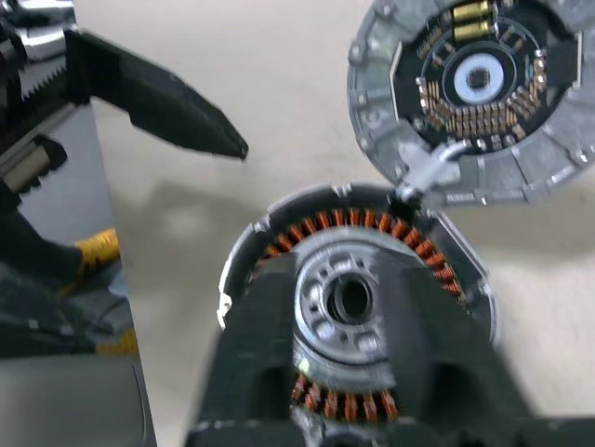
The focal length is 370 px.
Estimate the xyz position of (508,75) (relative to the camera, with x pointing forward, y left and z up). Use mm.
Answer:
(126, -73, 52)

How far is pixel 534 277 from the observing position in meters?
0.154

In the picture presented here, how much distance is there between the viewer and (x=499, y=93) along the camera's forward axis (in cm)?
12.8

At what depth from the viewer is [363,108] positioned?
0.468ft

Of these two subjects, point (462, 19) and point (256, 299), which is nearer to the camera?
point (256, 299)

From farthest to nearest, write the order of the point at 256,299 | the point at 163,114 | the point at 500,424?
the point at 163,114, the point at 256,299, the point at 500,424

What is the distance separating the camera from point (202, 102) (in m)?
0.148

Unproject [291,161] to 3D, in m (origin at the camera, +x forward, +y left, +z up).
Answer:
(0.202, 0.003, 0.035)

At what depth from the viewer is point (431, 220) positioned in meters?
0.140

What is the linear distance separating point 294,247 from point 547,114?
100mm

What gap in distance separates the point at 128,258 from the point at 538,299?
0.187 meters

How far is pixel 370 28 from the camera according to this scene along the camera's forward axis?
0.135 m

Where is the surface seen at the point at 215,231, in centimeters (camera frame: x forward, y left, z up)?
(18.4, 4.1, -0.3)

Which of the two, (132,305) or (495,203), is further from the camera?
(132,305)

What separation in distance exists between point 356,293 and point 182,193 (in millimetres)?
113

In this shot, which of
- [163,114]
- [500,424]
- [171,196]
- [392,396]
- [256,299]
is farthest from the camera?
[171,196]

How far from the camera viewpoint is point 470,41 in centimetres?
12.7

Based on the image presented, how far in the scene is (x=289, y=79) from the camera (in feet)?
0.778

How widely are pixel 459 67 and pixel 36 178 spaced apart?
177mm

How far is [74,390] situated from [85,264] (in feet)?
2.591

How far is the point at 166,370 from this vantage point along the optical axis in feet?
0.504

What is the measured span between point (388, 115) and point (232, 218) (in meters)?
0.091

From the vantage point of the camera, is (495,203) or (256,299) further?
(495,203)
